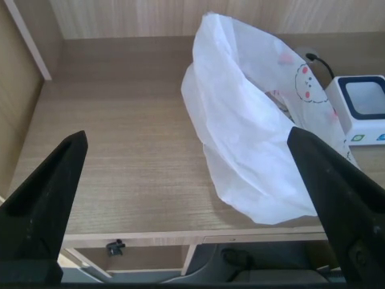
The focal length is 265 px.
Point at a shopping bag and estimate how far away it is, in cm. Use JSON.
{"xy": [246, 120], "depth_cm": 36.3}
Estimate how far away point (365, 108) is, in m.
0.443
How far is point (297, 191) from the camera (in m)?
0.353
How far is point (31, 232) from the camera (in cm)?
7.6
